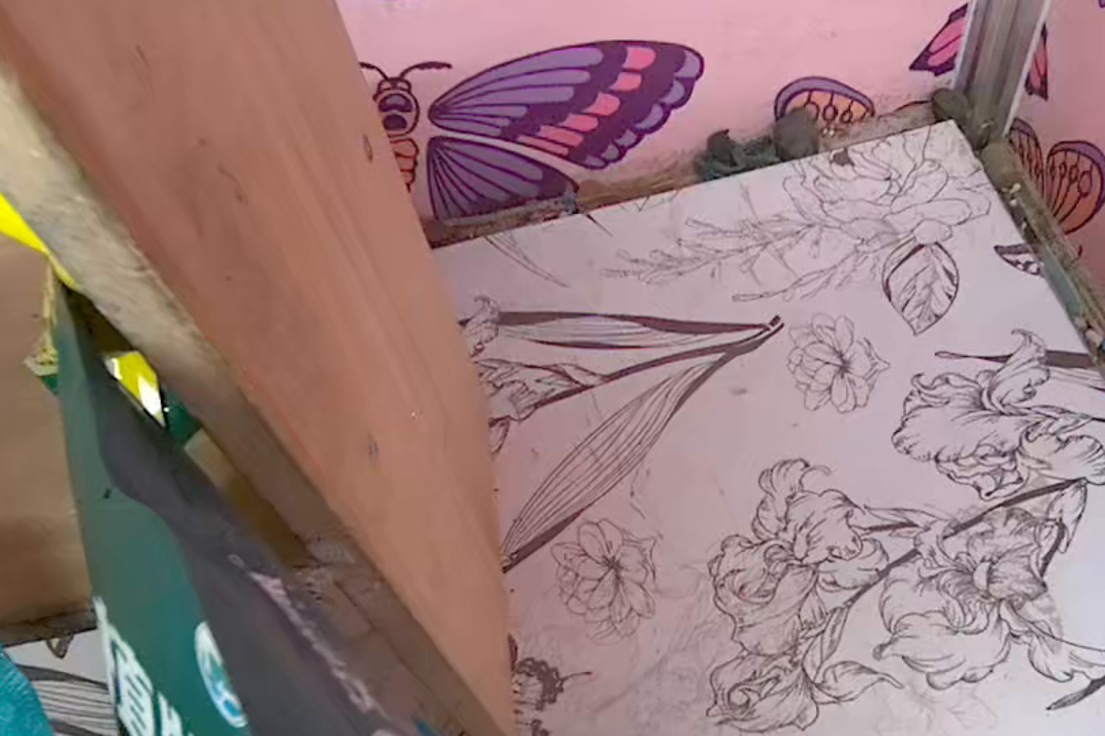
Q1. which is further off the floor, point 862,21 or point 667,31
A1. It's point 667,31.

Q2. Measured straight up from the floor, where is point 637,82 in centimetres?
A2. It's 4.9 centimeters up.

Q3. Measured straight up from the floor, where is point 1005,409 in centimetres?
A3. Its height is 0.0 centimeters.

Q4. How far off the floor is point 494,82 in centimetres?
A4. It's 7.0 centimeters up.

